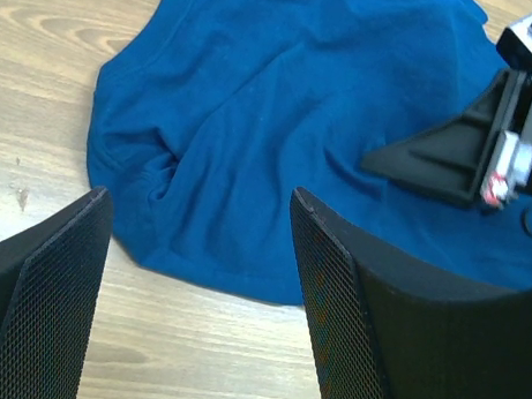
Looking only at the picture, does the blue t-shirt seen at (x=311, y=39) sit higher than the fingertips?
yes
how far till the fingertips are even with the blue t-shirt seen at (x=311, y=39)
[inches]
9.7 in
